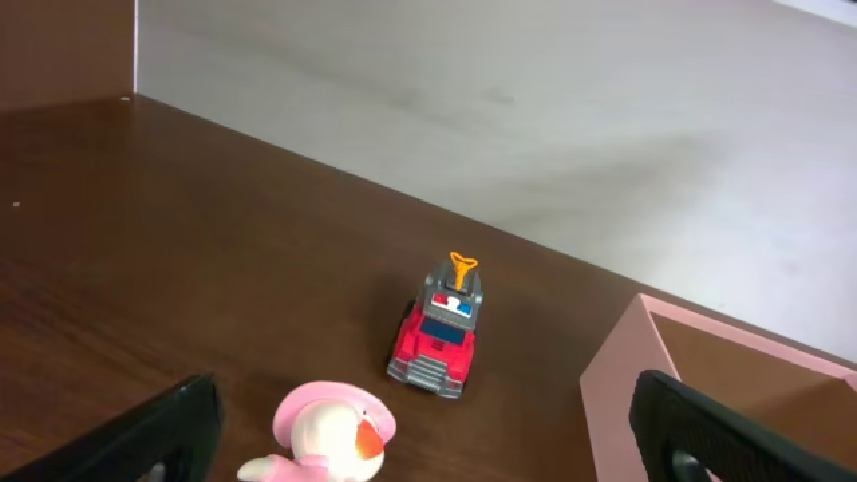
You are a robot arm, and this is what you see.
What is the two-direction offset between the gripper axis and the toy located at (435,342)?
0.5cm to the right / 13.0cm down
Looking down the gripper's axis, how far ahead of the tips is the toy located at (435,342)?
17.8cm
